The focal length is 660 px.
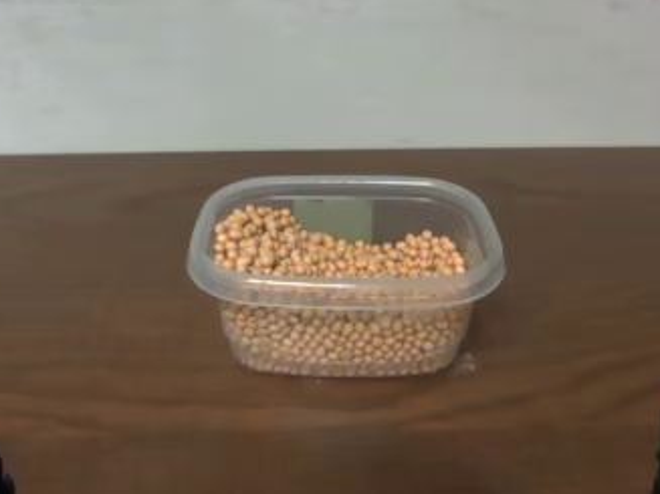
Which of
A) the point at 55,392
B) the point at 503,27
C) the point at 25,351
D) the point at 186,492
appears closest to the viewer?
the point at 186,492

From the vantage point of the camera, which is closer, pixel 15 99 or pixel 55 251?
pixel 55 251

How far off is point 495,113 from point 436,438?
14.99 inches

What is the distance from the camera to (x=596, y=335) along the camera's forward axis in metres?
0.38

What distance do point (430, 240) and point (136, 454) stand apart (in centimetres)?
20.2

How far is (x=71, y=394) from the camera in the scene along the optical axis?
0.34 m

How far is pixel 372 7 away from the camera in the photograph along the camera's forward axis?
1.829 ft

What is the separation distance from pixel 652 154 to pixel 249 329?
462mm

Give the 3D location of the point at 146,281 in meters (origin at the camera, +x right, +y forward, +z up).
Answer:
(-0.121, 0.429, -0.023)

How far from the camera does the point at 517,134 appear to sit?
2.048 ft

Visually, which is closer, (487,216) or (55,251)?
(487,216)

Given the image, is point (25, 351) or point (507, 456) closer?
point (507, 456)

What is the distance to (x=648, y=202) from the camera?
52.8cm

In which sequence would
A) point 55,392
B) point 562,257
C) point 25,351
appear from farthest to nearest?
point 562,257 → point 25,351 → point 55,392

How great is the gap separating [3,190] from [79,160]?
77 mm

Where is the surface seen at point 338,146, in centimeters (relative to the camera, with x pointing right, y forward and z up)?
(0.7, 62.0, 9.5)

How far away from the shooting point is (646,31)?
1.904 ft

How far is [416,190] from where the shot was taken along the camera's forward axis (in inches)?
15.42

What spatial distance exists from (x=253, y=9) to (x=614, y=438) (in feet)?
1.40

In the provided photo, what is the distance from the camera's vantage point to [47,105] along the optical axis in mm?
584

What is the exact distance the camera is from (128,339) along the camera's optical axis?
377mm

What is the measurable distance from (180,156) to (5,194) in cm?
15.4

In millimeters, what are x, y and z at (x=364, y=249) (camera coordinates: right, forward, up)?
(20, 397, -1)
